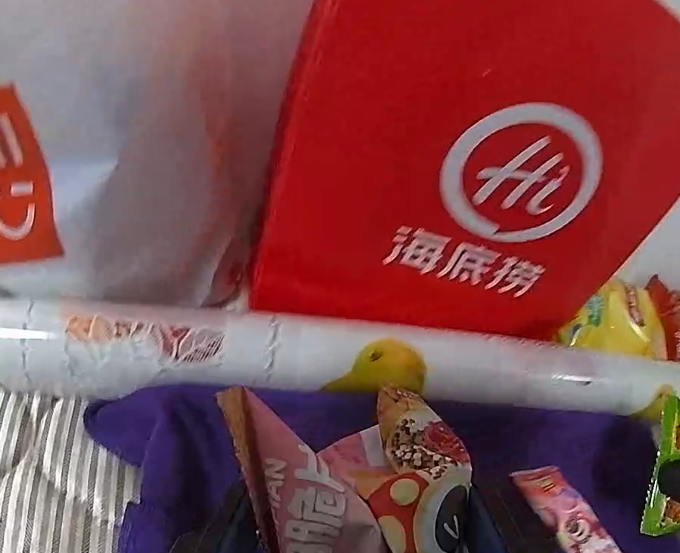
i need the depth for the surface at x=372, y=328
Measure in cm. About 23.5 cm
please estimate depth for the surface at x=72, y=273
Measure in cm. About 19.1 cm
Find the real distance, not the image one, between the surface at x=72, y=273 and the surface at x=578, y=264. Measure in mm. About 279 mm
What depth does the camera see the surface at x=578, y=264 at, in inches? About 10.3 in
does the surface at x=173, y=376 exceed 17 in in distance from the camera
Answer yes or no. No
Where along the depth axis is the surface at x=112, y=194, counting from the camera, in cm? About 17.5 cm
